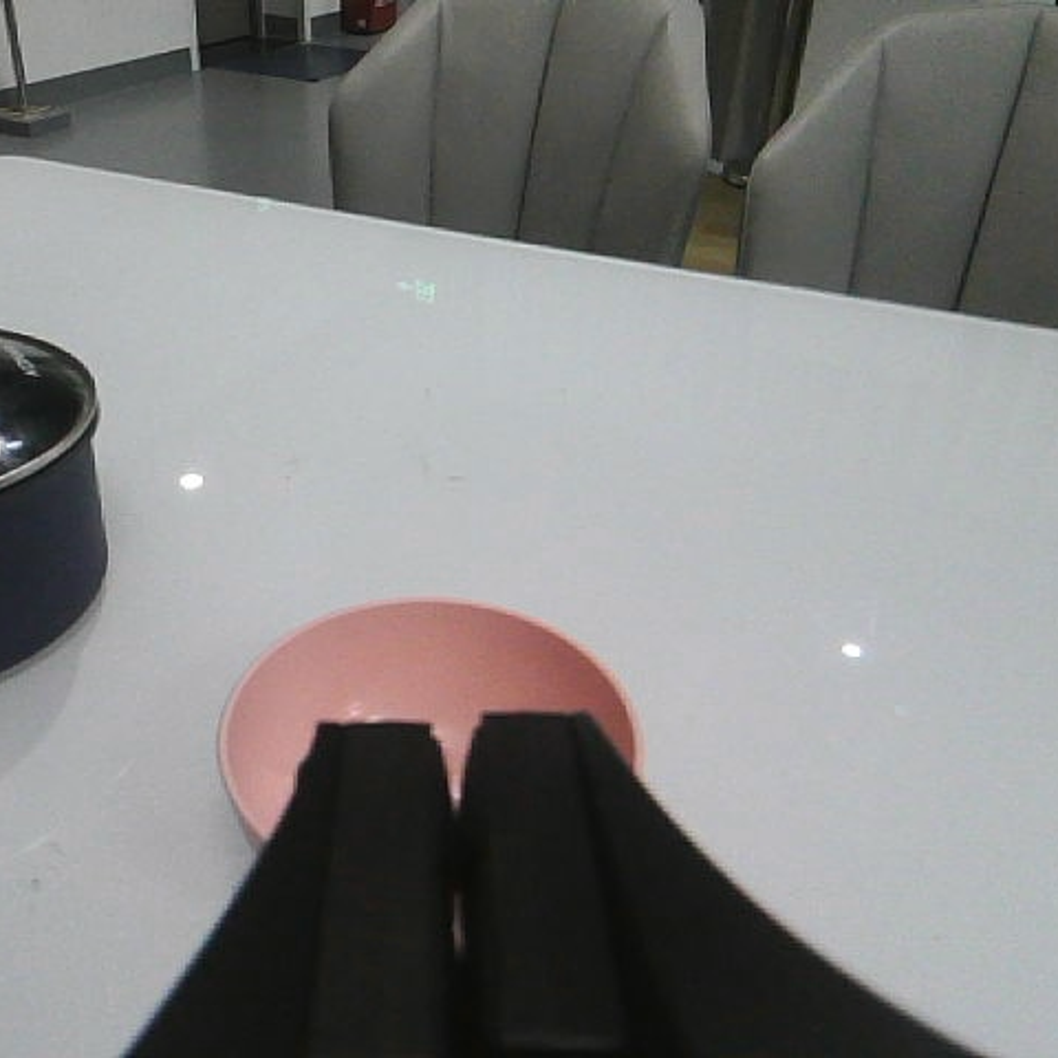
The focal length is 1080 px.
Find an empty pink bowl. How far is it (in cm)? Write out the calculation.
Location: (426, 686)
Edges: (219, 742), (602, 667)
Apparent size = sqrt((602 - 219)^2 + (742 - 667)^2) = 390 px
Actual size: about 13.6 cm
Depth = focal length * actual size / apparent size = 1080 * 13.6 / 390 = 37.7 cm
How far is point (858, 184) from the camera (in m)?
1.18
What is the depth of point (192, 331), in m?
0.76
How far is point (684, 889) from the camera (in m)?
0.08
